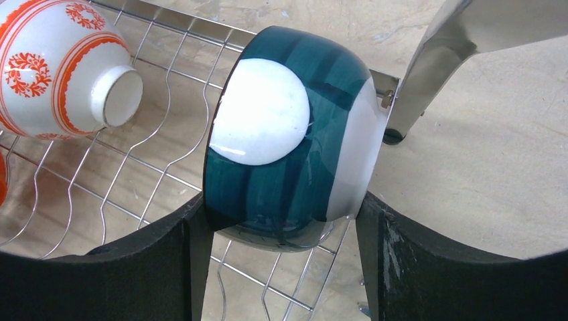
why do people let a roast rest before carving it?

resting lets the juices settle back into the meat so it stays moist when you cut it.

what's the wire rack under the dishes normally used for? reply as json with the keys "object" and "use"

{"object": "wire rack", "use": "holding dishes while they dry or are stored"}

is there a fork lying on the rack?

no, there's no fork visible.

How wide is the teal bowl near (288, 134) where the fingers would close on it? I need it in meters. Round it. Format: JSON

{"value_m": 0.07}

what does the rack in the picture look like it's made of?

it looks like it's made of metal wire.

